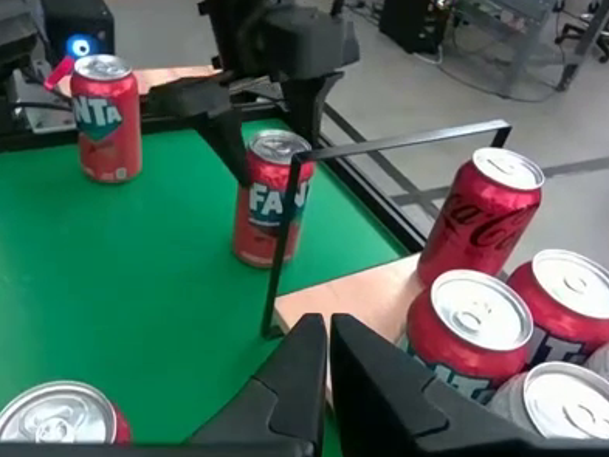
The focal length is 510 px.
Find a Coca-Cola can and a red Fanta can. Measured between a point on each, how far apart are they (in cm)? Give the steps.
Coca-Cola can: pixel (496, 192), depth ≈ 36.1 cm
Red Fanta can: pixel (276, 143), depth ≈ 43.9 cm
Difference across the image ≈ 16.8 cm
Depth difference = 43.9 − 36.1 = 7.8 cm
Straight-line distance = √(difference across the image² + depth difference²) = √(16.8² + 7.8²) = 18.5 cm
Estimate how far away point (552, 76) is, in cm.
342.7
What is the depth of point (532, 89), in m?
3.25
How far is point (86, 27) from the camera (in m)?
1.81
